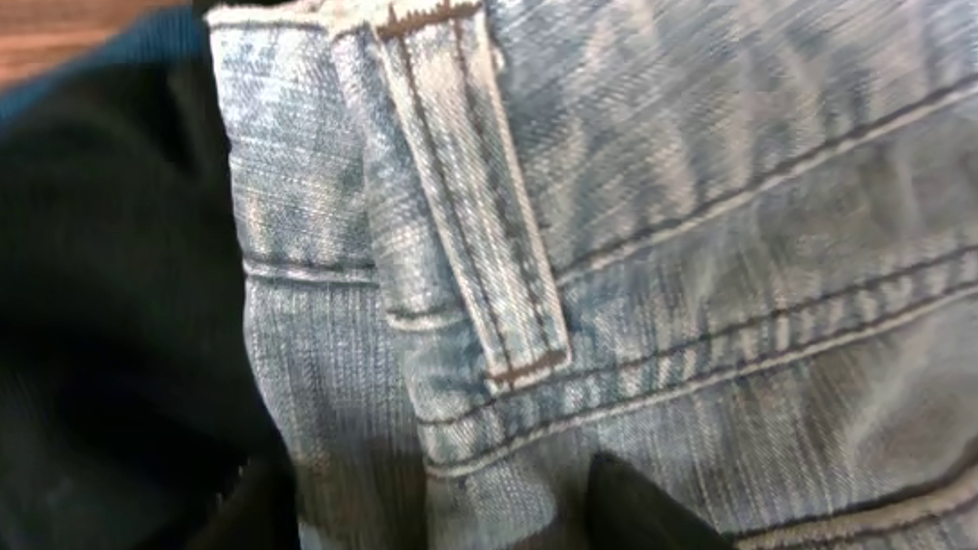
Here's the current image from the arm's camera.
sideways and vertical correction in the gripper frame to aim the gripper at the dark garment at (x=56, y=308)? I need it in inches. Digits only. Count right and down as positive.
-2.5, -1.0

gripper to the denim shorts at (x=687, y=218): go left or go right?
right

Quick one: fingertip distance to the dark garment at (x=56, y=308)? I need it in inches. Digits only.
2.7

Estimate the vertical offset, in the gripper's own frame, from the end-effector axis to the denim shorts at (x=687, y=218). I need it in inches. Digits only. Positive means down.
-1.6

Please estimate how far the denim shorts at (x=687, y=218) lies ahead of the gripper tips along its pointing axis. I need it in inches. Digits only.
0.6

